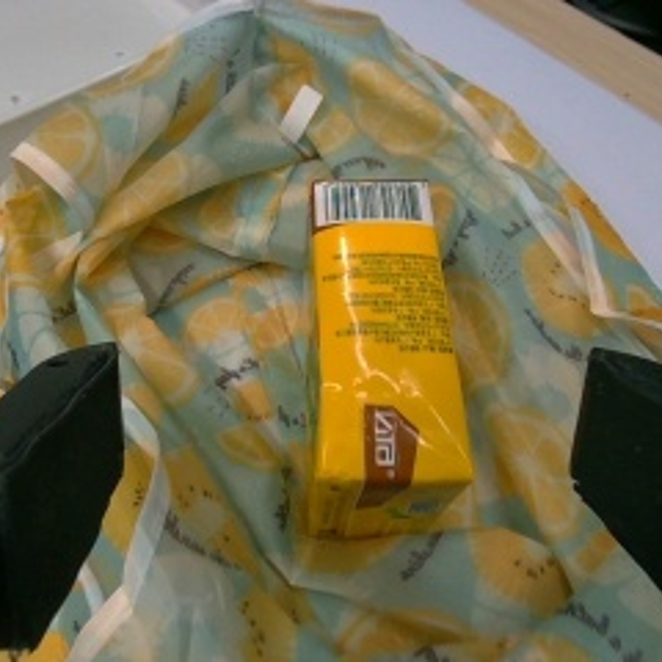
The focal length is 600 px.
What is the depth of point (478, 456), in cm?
21.7
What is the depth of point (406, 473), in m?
0.15
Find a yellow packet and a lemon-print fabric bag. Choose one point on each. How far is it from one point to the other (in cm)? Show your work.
Yellow packet: at (393, 459), depth ~ 15.4 cm
Lemon-print fabric bag: at (111, 266), depth ~ 23.0 cm
Difference in the image plane ~ 11.1 cm
Depth difference = 23.0 - 15.4 = 7.6 cm
Distance = sqrt(difference in the image plane**2 + depth difference**2) = sqrt(11.1**2 + 7.6**2) = 13.5 cm
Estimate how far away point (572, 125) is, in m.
0.32
